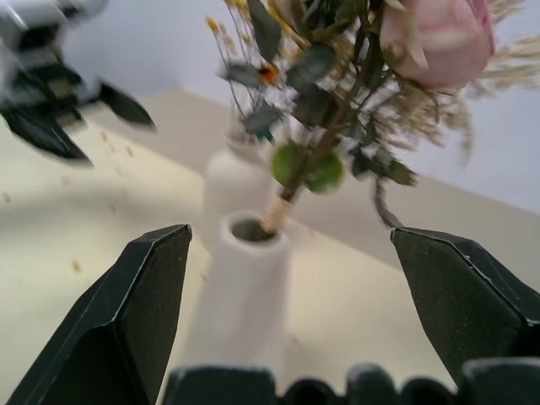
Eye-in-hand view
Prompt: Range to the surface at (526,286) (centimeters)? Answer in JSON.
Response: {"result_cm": 6.3}

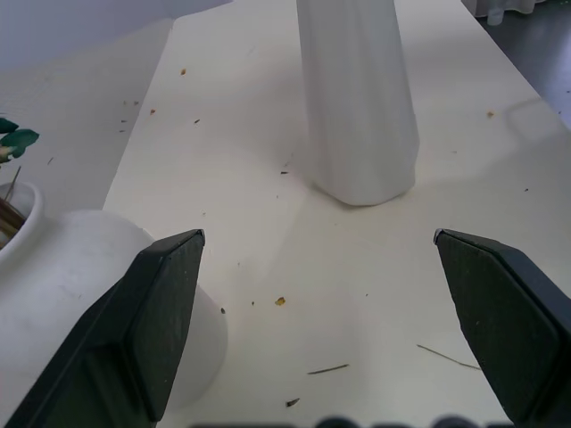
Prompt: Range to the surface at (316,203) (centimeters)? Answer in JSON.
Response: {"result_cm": 27.0}

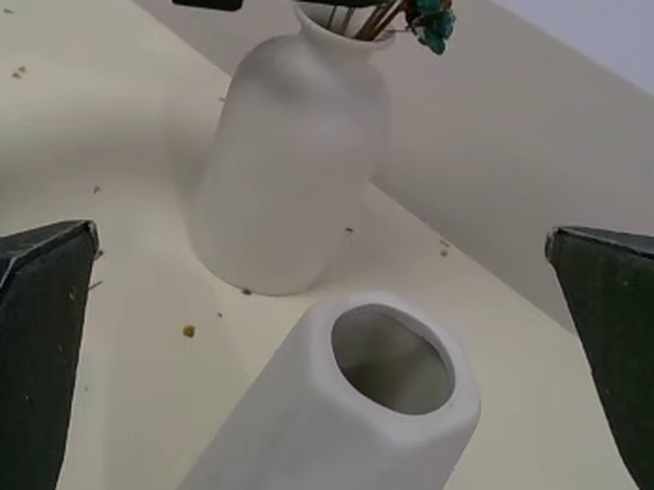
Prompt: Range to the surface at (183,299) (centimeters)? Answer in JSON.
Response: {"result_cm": 35.6}

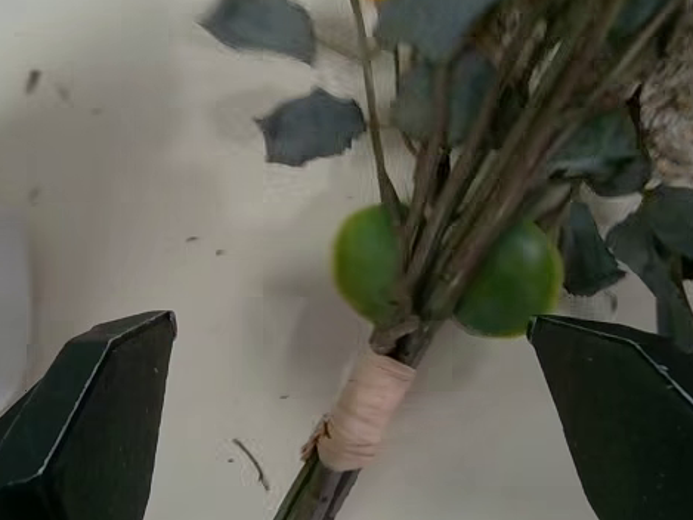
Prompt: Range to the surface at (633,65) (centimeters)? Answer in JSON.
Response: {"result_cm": 11.5}

